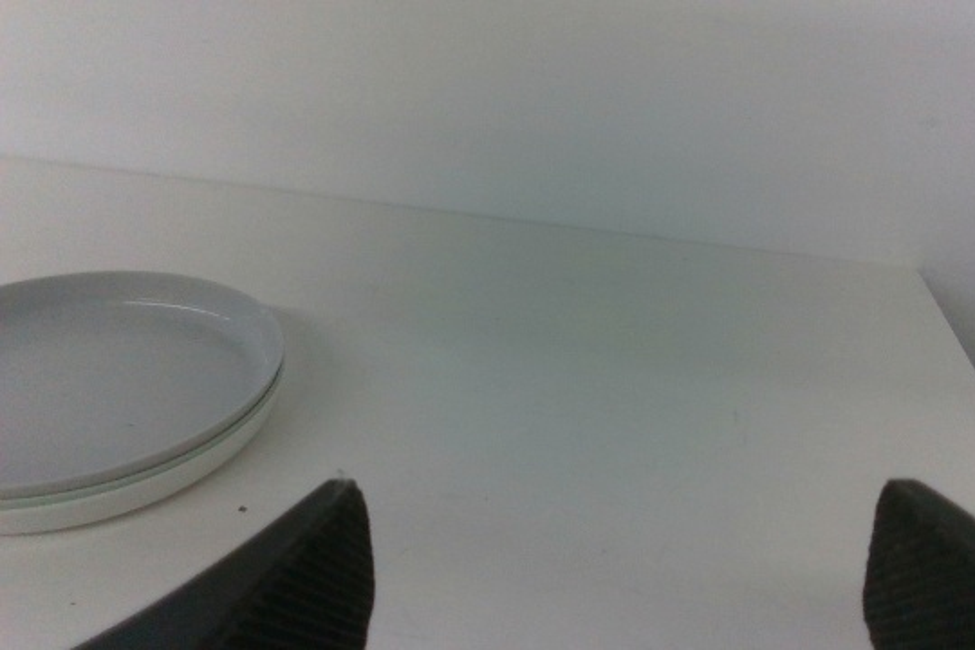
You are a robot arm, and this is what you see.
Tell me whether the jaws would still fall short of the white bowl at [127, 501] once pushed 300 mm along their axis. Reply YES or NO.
NO
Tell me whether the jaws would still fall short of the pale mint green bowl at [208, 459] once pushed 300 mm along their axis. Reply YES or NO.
NO
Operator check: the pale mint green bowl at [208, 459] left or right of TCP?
left
